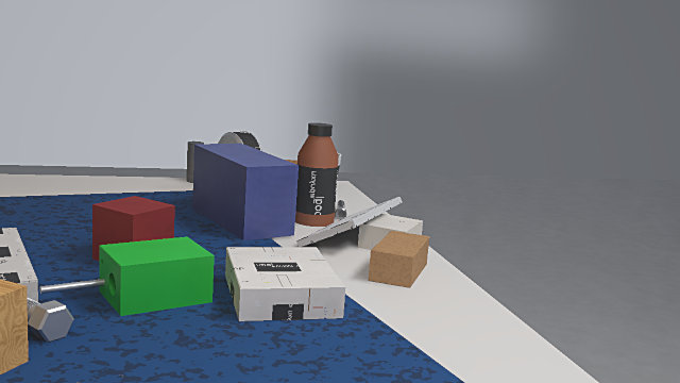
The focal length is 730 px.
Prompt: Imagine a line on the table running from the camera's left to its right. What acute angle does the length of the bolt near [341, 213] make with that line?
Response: Roughly 90°.

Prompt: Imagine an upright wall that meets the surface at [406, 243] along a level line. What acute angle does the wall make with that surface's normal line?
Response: Roughly 0°.

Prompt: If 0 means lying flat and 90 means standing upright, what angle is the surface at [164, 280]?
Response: Roughly 90°.

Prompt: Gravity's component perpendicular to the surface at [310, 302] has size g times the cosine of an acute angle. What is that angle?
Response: Roughly 90°.

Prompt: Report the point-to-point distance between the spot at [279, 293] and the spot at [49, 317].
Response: Roughly 174 mm.

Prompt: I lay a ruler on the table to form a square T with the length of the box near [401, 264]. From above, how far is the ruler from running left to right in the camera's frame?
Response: Roughly 17°.

